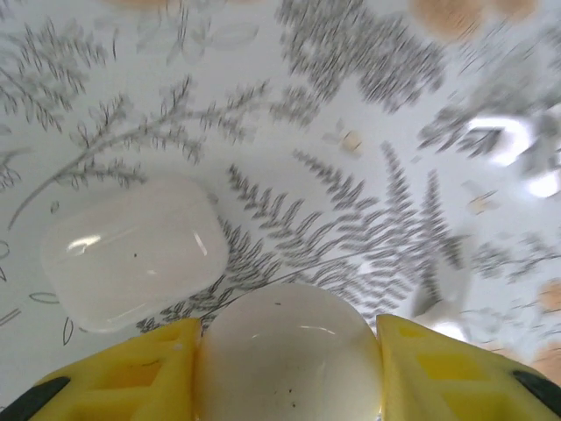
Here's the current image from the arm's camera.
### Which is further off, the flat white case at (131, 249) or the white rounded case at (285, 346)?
The flat white case

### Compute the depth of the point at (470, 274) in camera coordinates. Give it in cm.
16.7 cm

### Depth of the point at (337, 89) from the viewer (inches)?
6.1 in

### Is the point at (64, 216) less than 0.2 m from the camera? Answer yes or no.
Yes

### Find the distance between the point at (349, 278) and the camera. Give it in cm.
15.3 cm

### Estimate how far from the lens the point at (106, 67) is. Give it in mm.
134 mm

